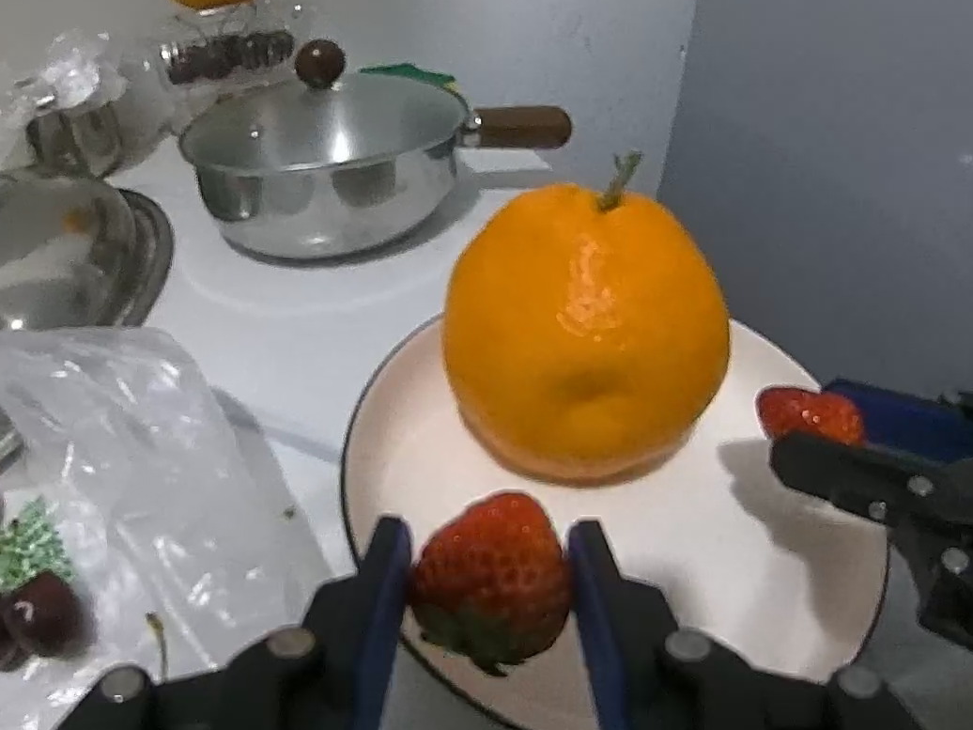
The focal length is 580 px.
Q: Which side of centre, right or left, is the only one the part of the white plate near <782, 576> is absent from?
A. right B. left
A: B. left
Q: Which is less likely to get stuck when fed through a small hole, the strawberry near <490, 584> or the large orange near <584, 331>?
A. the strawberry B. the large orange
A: A. the strawberry
